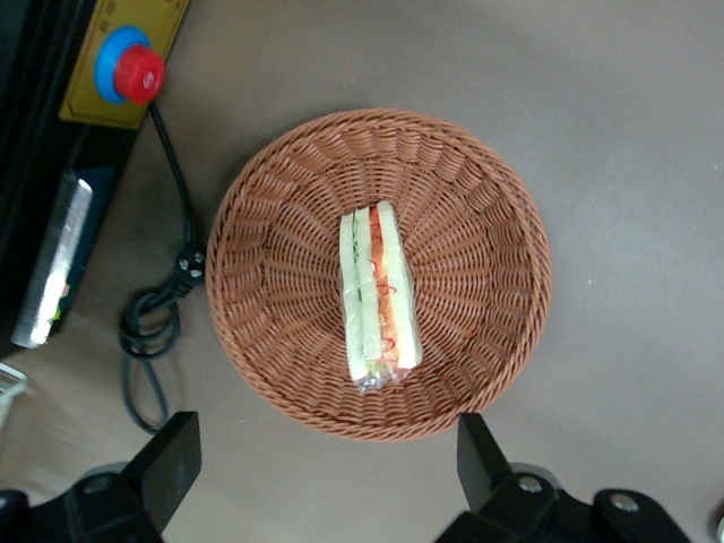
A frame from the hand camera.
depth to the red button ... 0.31 m.
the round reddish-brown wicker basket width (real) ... 0.29 m.
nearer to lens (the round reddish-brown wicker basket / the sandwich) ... The sandwich.
